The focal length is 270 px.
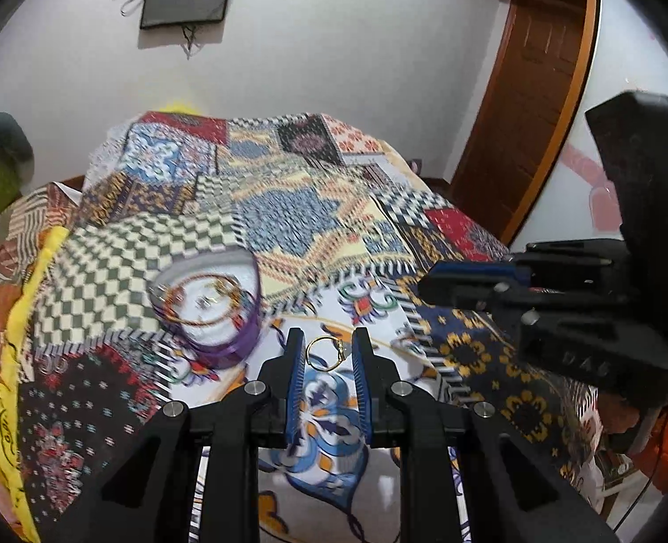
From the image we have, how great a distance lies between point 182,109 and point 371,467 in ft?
4.80

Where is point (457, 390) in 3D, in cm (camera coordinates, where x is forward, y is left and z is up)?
(15.8, -8.4, -8.0)

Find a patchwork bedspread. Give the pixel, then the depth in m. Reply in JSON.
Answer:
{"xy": [285, 213], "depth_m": 0.306}

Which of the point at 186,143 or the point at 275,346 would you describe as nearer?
the point at 275,346

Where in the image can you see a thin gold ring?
(325, 353)

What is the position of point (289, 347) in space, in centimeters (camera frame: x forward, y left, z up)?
(10.4, 1.7, -3.0)

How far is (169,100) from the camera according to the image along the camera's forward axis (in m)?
0.93

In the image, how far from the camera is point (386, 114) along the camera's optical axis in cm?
151.5

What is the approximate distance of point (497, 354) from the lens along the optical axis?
0.590 feet

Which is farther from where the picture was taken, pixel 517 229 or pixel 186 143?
pixel 517 229

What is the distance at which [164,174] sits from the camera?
1.288ft

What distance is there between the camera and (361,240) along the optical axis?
0.27m

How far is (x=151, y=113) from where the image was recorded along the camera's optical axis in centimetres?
48.6

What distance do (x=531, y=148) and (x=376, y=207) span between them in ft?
5.52

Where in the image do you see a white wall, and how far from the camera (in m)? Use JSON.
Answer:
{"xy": [329, 63], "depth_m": 1.136}

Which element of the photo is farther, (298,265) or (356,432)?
(298,265)

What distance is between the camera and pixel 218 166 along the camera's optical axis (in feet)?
1.55

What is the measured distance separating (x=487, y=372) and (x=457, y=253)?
0.19m

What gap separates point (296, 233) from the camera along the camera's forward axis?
0.30 m

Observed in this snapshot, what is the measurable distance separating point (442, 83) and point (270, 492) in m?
2.12
